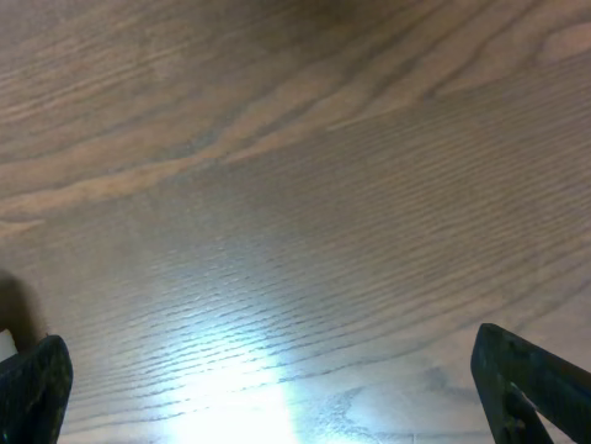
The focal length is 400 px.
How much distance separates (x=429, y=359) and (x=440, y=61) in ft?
0.67

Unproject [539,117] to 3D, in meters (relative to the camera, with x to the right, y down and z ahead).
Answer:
(0.161, -0.069, 0.276)

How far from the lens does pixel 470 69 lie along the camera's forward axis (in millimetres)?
273

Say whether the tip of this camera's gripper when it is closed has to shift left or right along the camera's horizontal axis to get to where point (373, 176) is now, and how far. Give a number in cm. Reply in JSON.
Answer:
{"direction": "right", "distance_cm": 6.1}

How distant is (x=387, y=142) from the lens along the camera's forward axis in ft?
0.91

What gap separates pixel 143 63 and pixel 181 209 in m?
0.10

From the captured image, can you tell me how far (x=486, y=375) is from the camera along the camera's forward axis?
93mm

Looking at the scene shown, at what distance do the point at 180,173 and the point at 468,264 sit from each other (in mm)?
209

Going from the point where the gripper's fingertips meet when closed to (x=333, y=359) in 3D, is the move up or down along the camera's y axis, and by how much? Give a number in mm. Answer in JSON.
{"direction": "down", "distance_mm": 63}

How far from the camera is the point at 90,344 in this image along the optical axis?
0.28 meters

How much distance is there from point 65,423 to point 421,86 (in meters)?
0.36

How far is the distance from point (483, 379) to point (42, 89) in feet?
1.03

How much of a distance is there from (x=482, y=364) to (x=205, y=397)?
0.24 meters

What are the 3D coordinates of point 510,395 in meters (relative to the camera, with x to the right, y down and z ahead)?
(0.044, 0.036, 0.085)

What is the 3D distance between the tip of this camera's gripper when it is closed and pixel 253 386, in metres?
0.21

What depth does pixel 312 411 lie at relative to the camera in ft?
0.95

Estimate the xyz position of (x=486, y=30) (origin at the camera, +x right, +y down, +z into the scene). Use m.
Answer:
(0.125, -0.126, 0.272)

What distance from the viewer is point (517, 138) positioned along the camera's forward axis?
0.909 ft

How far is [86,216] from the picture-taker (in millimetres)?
278

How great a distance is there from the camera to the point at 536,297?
0.28 m

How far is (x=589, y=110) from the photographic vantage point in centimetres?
27.6

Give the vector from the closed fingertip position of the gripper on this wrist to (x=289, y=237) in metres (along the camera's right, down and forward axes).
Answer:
(0.004, -0.024, 0.186)
